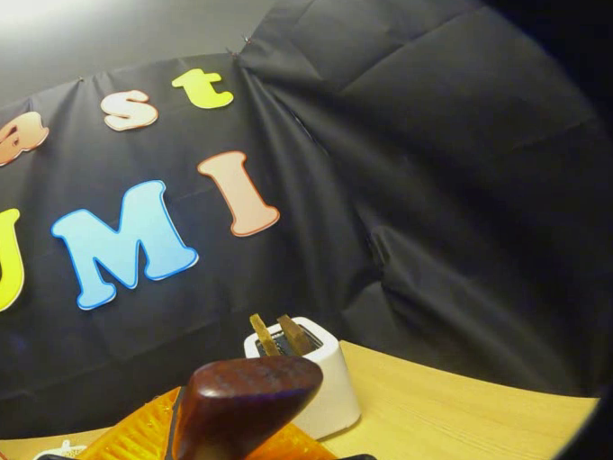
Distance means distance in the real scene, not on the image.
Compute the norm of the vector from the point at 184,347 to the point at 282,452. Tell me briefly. 66.1 centimetres or so.
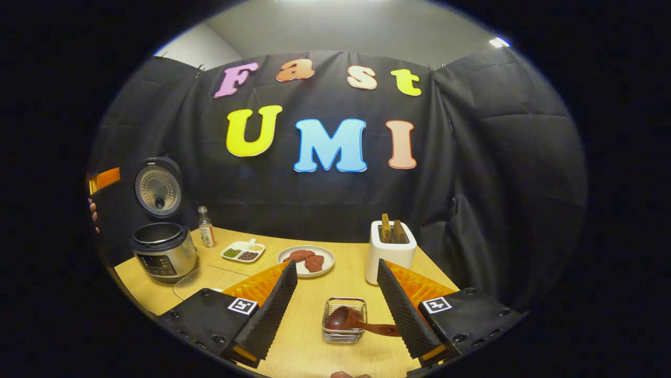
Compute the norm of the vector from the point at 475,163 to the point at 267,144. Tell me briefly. 104.0 centimetres or so.
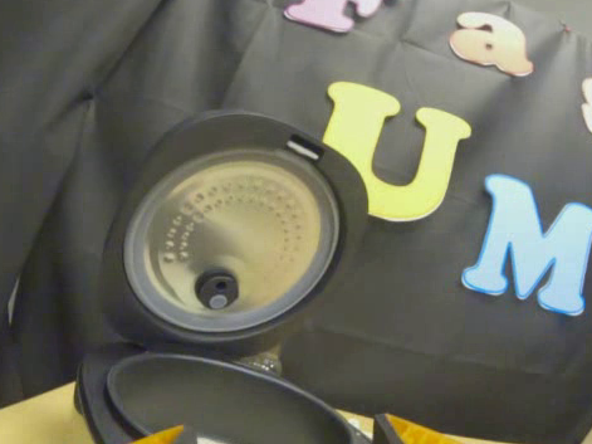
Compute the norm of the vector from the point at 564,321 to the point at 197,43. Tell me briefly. 125.3 centimetres or so.
